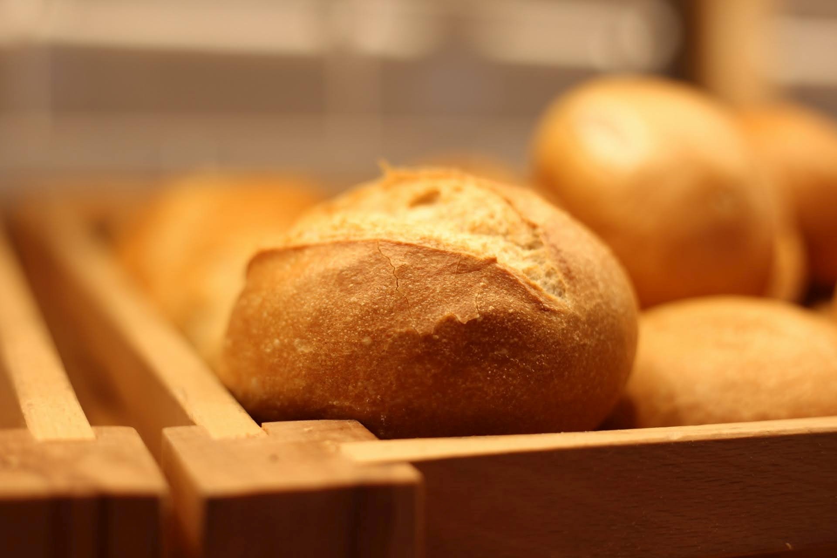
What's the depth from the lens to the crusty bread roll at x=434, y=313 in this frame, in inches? 12.0 in
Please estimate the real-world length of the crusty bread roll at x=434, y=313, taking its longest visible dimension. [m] 0.095 m
